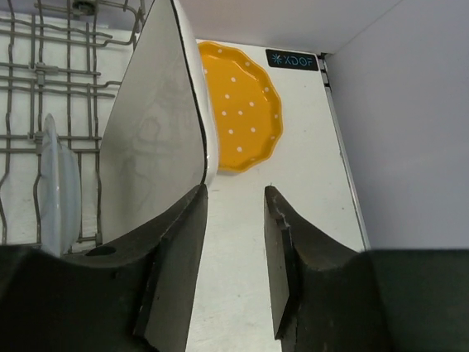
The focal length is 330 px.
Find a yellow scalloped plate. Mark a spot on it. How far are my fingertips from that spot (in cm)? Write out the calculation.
Where the fingertips would meet: at (234, 194), depth ≈ 14.9 cm
Yellow scalloped plate: at (245, 98), depth ≈ 49.2 cm
Ahead = object depth - fingertip depth = 49.2 - 14.9 = 34.3 cm
Right of the fingertips ≈ 0.1 cm
Down from the fingertips ≈ -10.6 cm
Straight-line distance = √(ahead² + right² + down²) = √(34.3² + 0.1² + (-10.6)²) = 35.9 cm
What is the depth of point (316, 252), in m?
0.07
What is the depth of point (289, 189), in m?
0.50
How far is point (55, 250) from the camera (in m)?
0.23
